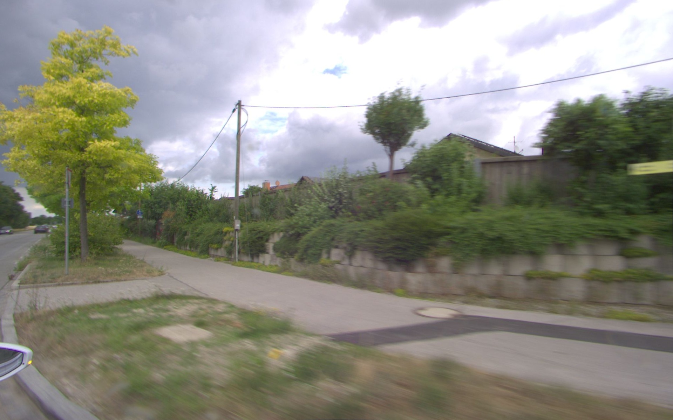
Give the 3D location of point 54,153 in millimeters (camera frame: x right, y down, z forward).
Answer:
(-7563, -1608, 9202)

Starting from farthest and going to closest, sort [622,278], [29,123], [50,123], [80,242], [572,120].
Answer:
[80,242]
[50,123]
[29,123]
[572,120]
[622,278]

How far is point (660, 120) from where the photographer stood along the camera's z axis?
24.3 feet

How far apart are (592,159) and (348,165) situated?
288 inches

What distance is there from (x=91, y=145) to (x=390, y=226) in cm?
832

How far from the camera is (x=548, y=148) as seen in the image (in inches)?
309

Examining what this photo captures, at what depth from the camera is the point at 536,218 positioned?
7.00 meters

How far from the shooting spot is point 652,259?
594 centimetres

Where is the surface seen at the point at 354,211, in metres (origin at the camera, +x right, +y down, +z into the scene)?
(0.68, -0.18, 13.15)

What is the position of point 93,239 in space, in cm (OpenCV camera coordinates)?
(-997, 93, 1408)

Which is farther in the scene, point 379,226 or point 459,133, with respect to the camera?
point 459,133

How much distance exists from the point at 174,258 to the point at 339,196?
8531 mm

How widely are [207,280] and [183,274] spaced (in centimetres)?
156

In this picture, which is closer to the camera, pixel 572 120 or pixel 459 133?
pixel 572 120

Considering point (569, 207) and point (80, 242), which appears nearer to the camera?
point (569, 207)

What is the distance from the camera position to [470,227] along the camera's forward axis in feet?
23.1

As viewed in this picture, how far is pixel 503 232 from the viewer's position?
6793 millimetres

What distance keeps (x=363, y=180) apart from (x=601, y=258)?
6.66 m

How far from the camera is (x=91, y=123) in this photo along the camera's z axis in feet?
31.4

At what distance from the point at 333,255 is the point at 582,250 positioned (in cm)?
575

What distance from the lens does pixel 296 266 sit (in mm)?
10689

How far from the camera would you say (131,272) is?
964 centimetres

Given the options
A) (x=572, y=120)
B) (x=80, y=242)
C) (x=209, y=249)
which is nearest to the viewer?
(x=572, y=120)
